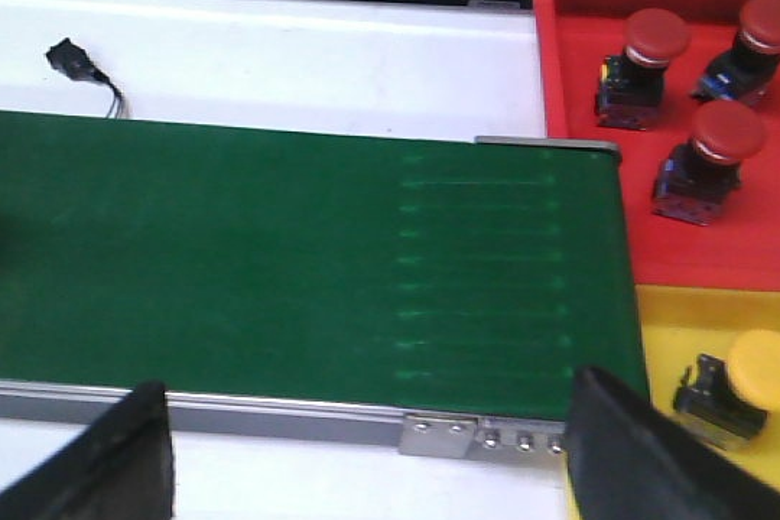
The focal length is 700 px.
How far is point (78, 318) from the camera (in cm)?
33.7
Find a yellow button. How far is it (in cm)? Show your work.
Location: (770, 374)
Edges: (771, 331), (771, 410)
Apparent span = 410 - 331 = 79 px
Real span ≈ 3.6 cm
Depth = focal length × real span / apparent span = 700 × 3.6 / 79 = 31.9 cm
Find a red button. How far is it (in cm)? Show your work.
Location: (655, 31)
Edges: (626, 35), (689, 35)
Apparent span = 689 - 626 = 63 px
Real span ≈ 3.6 cm
Depth = focal length × real span / apparent span = 700 × 3.6 / 63 = 40.0 cm
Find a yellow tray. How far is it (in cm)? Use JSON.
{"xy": [688, 322], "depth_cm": 40.0}
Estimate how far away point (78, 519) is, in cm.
8.1
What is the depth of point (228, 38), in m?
0.51
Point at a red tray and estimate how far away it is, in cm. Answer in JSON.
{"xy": [770, 240], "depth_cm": 43.1}
